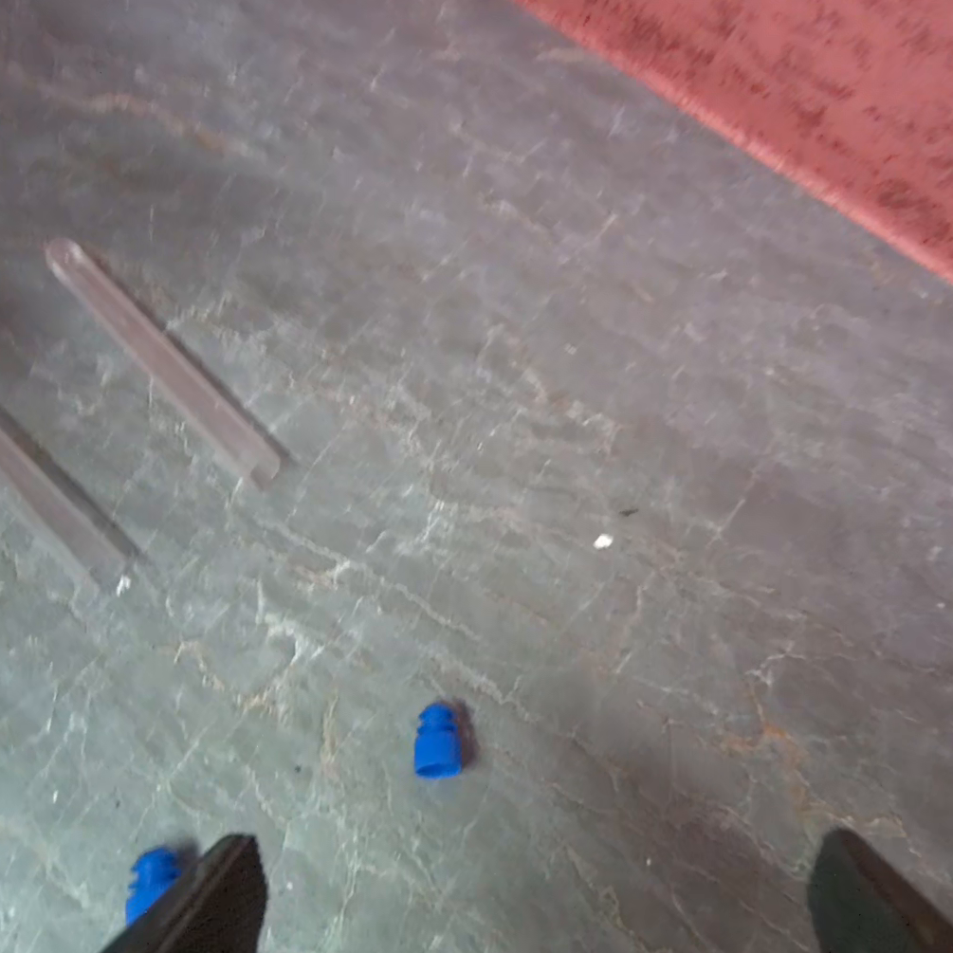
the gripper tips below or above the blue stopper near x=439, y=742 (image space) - below
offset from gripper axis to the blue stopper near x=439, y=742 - left 3.0 cm, then down 6.7 cm
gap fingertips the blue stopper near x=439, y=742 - 12.0 cm
